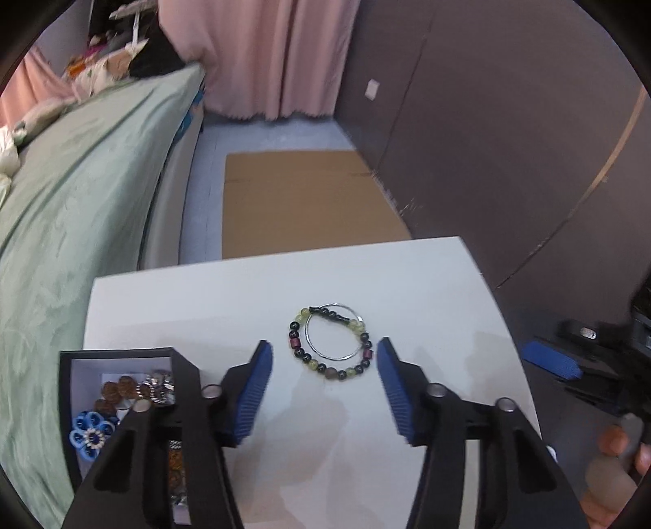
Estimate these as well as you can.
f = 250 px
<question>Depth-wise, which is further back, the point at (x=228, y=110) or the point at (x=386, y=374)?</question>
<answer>The point at (x=228, y=110)</answer>
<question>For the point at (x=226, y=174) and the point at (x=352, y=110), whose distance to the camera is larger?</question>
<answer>The point at (x=352, y=110)</answer>
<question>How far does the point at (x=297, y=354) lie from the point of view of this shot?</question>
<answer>18.9 centimeters</answer>
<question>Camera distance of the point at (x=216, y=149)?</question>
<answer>109.3 centimeters</answer>
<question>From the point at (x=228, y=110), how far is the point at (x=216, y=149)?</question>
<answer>33.7 centimeters</answer>
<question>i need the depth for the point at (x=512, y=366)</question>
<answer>20.8 centimeters</answer>
